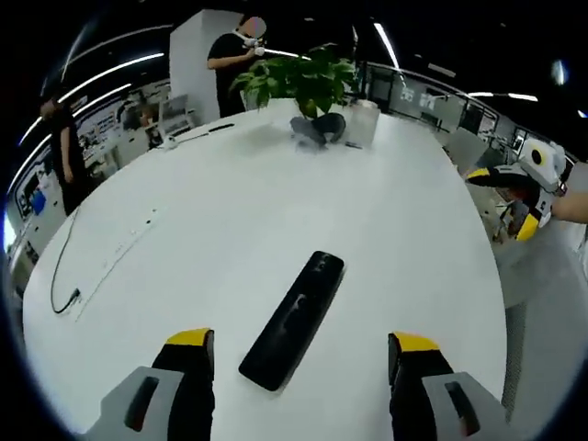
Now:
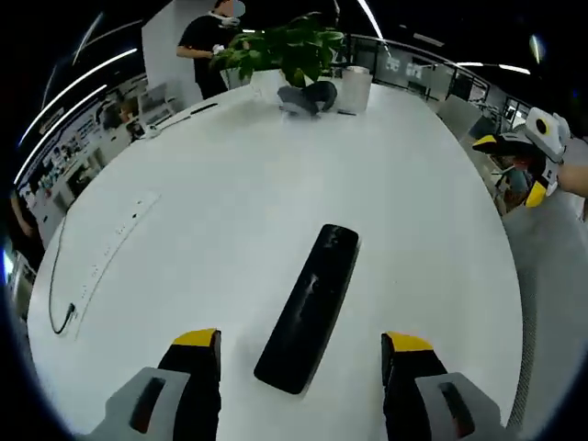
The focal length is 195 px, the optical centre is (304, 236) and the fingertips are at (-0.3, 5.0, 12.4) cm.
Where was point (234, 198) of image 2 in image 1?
[240, 219]
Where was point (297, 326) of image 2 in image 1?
[281, 334]
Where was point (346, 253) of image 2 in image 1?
[331, 277]
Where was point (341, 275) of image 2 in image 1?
[324, 296]
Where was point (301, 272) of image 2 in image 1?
[289, 290]
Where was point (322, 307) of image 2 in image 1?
[305, 321]
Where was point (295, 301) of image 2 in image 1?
[281, 314]
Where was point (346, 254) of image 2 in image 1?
[331, 279]
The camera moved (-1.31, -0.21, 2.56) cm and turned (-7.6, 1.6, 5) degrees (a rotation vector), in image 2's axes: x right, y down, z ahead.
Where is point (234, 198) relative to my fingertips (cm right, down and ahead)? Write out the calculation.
Same point in image 1: (240, 219)
Lens distortion: small
Corrected for the turn = (240, 219) rotated by (7.6, -1.6, -5) degrees = (230, 198)
Shift in x = 230 - 234 = -4 px, too small to triangulate
Depth: about 23.5 cm
Right of the camera: about -8.9 cm
Down from the camera: about -4.9 cm
Offset = (right, down, depth) - fingertips = (-8.9, -4.9, 23.5) - (-0.3, 5.0, 12.4) = (-8.6, -9.9, 11.1) cm
Is that point where the fingertips would close? no
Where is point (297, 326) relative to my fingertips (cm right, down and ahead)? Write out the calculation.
Same point in image 1: (281, 334)
Lens distortion: too large to triangulate
Depth: about 13.4 cm
Right of the camera: about -0.5 cm
Down from the camera: about 6.6 cm
Offset = (right, down, depth) - fingertips = (-0.5, 6.6, 13.4) - (-0.3, 5.0, 12.4) = (-0.2, 1.6, 1.0) cm
Is that point where the fingertips would close? maybe
